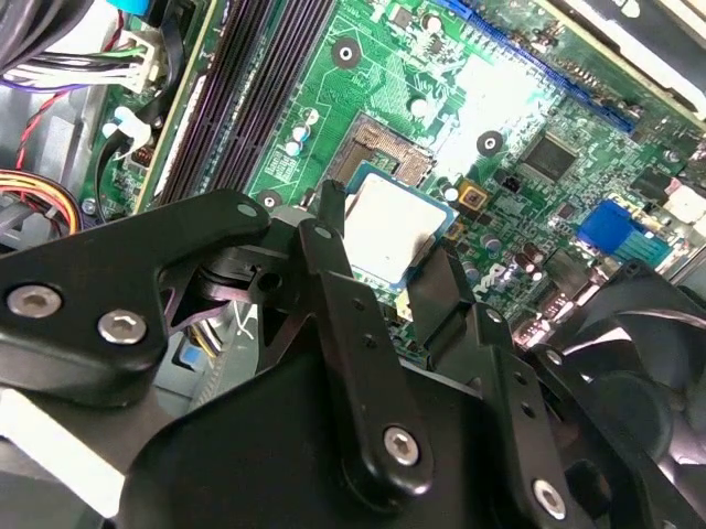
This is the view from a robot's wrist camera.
Straight-line distance, the spot at x=125, y=418 to the spot at x=210, y=151 (centimetres)? Round it.
It comes to 15 cm.

Does the spot at x=544, y=501 or the spot at x=274, y=62 sit farther from the camera?
The more distant is the spot at x=274, y=62.

How far off is the spot at x=703, y=135 from whoever took this picture (centimetres)? Round it.
The camera is 13 cm from the spot at x=703, y=135.

camera to the spot at x=125, y=418 distance pls
Report lengths in centimetres. Round it.
Close to 6 cm.

distance camera the spot at x=214, y=203
Report lengths in centimetres. Round it.
The depth is 10 cm.

